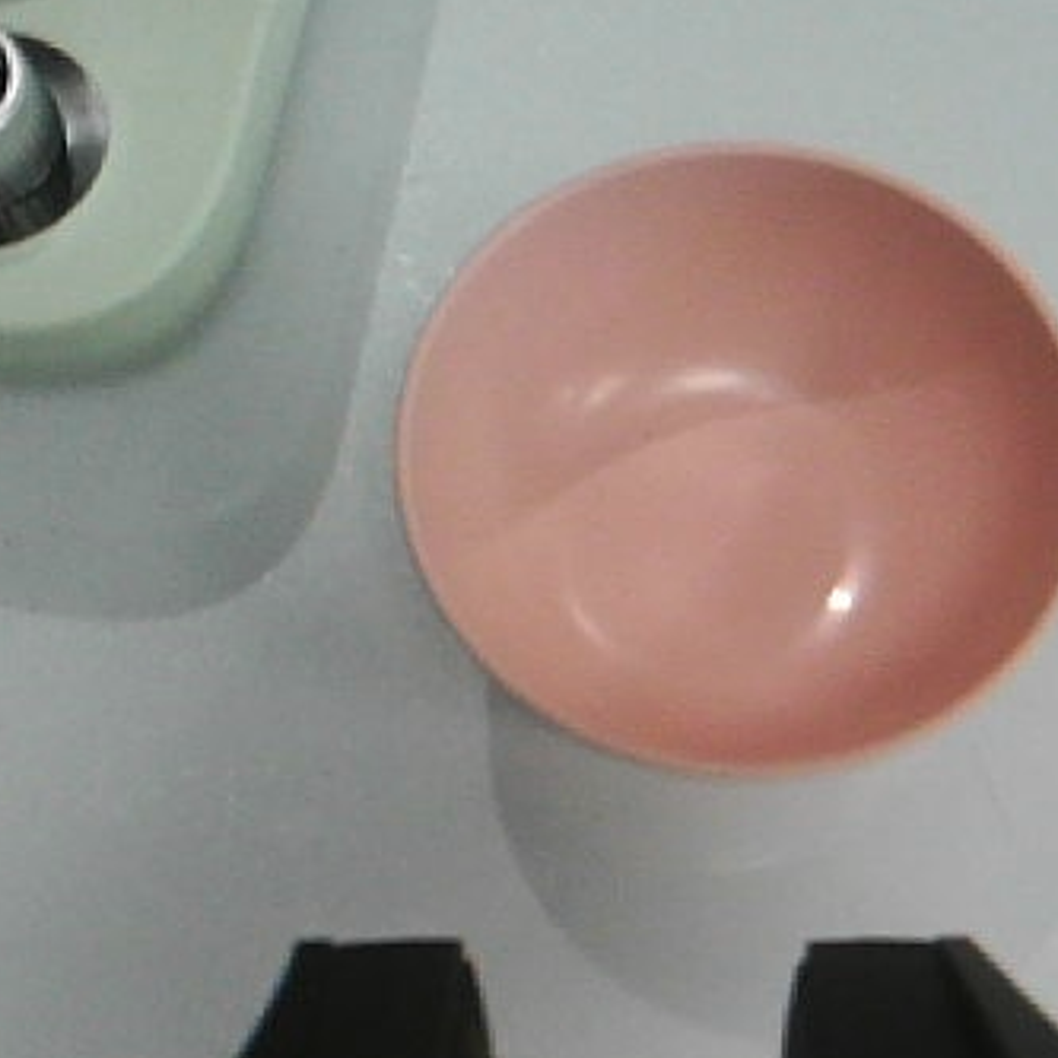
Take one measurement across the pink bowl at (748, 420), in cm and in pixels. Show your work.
Actual size: about 12.5 cm
Opposite edges: (745, 147), (745, 773)
Size in pixels = 773 - 147 = 626 px
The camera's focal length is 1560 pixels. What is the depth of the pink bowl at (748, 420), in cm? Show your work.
Distance = focal length * actual size / size in pixels = 1560 * 12.5 / 626 = 31.2 cm
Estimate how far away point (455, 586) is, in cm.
31.2
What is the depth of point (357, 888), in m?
0.334
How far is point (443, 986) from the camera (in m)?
0.101
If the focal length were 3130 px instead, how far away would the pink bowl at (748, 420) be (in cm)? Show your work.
Distance = focal length * actual size / size in pixels = 3130 * 12.5 / 626 = 62.5 cm
